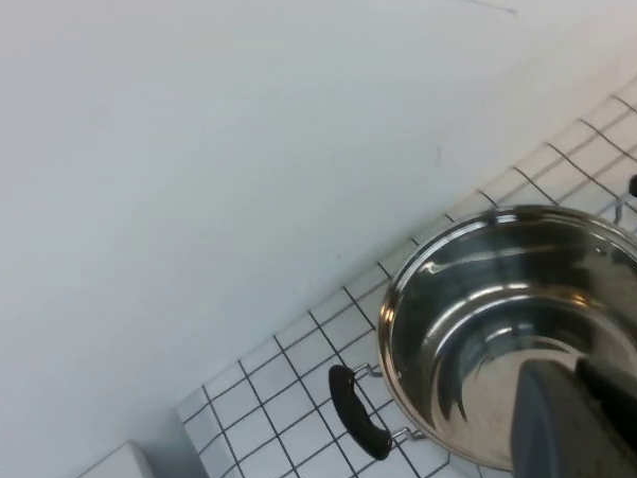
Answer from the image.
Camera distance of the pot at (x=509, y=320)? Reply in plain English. Around 64.2 cm.
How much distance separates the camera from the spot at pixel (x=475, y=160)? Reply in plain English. Depth: 73.5 cm.
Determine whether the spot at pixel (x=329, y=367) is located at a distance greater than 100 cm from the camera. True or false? False.
